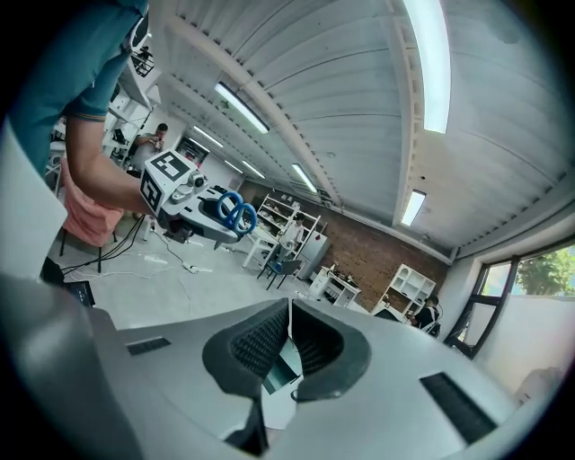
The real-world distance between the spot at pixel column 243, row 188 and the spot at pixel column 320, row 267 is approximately 498 cm.
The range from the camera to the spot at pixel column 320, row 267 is 467 cm.
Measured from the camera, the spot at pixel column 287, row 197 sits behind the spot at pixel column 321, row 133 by 326 cm.
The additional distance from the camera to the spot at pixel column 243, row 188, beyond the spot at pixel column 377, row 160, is 423 cm.
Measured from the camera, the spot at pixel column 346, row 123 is 169 cm away.
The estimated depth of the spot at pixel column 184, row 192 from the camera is 18 cm.
